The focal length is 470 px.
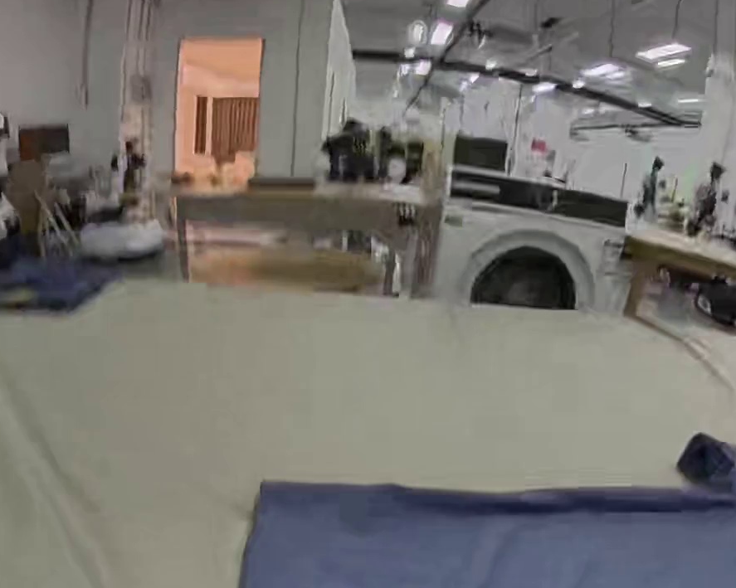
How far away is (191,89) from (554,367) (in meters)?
6.757

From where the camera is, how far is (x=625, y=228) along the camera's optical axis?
1349 mm

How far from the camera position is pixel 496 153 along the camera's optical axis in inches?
312.12

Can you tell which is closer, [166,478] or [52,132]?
[166,478]

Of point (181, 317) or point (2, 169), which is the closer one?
point (181, 317)

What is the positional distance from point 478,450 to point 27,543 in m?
0.428

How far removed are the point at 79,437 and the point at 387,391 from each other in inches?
14.10

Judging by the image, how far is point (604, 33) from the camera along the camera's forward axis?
7420 mm

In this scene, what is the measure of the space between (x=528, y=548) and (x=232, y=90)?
6840mm

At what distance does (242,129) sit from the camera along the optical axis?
20.595 feet

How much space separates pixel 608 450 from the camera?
0.473m

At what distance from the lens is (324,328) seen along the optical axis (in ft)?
2.542

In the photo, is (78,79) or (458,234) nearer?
(458,234)

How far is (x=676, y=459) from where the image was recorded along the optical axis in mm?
457

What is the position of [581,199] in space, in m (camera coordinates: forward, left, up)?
(1.329, -0.632, 0.305)

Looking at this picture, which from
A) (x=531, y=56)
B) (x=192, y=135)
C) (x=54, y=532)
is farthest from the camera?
(x=531, y=56)

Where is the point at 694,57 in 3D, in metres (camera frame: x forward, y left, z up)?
(5.928, -5.103, 4.086)

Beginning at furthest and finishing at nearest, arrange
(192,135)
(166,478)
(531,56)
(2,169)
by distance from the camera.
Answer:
(531,56)
(192,135)
(2,169)
(166,478)

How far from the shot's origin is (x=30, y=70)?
4135mm

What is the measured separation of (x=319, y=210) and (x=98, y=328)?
0.873 meters

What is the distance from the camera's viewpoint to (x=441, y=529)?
1.095 ft

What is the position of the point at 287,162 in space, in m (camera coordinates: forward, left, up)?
(6.074, 1.037, 1.757)

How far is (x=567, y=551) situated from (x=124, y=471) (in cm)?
39.0
